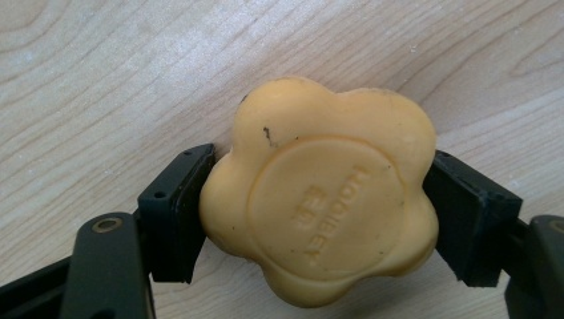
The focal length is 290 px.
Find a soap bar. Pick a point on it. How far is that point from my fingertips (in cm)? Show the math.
Where the fingertips would meet: pixel (307, 164), depth ≈ 11.2 cm
Soap bar: pixel (315, 208), depth ≈ 6.2 cm
Forward = object depth − fingertip depth = 6.2 − 11.2 = -5.0 cm
Right of the fingertips ≈ -0.3 cm
Down from the fingertips ≈ 0.8 cm
Total distance = √(forward² + right² + down²) = √((-5.0)² + (-0.3)² + 0.8²) = 5.1 cm
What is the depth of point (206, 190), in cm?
7.0
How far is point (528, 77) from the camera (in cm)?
9.2
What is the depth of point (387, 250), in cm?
6.5
